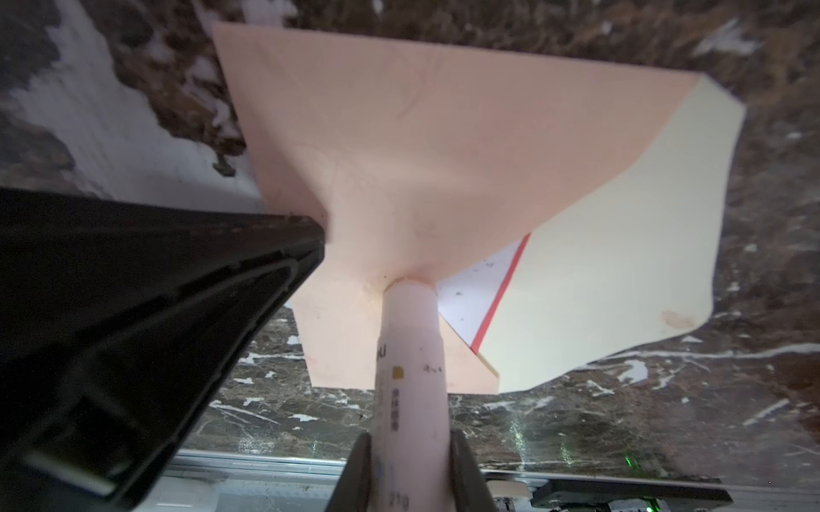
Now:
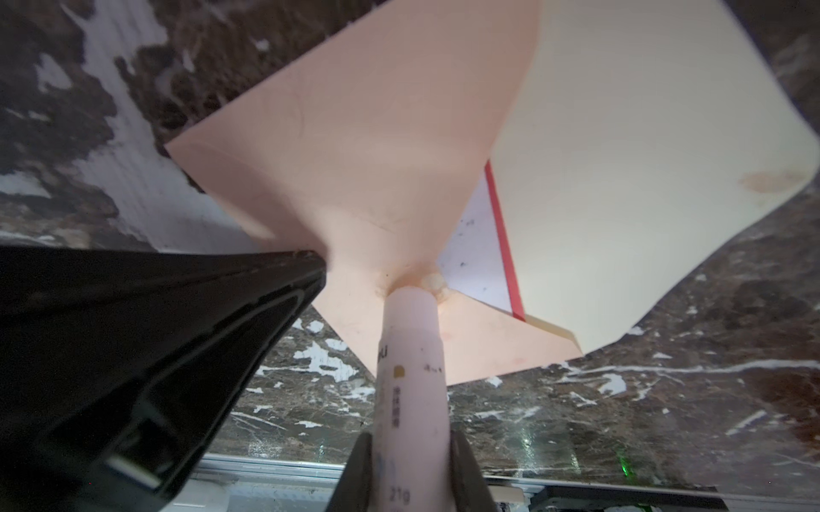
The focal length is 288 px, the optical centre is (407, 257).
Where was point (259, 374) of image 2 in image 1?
[248, 362]
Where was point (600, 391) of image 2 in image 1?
[619, 378]
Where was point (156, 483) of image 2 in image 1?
[108, 488]
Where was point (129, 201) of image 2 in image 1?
[86, 148]
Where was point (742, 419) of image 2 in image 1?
[763, 408]
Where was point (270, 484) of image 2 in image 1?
[262, 481]
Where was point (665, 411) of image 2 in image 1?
[685, 400]
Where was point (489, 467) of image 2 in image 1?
[493, 461]
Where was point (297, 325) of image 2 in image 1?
[289, 306]
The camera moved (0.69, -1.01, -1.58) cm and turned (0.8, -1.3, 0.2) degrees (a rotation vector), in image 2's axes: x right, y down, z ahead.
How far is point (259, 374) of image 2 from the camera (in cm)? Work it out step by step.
Same point in image 1: (248, 362)
Lens distortion: small
Without the rotation = (248, 362) rotated by (-0.8, 1.3, -0.2) degrees = (256, 366)
Shift in y = 366 − 374 = -8 px, too small to triangulate
Depth ≈ 17.7 cm
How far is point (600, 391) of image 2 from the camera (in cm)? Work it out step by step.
Same point in image 1: (619, 378)
Lens distortion: small, but non-square pixels can throw off triangulation
Depth ≈ 17.7 cm
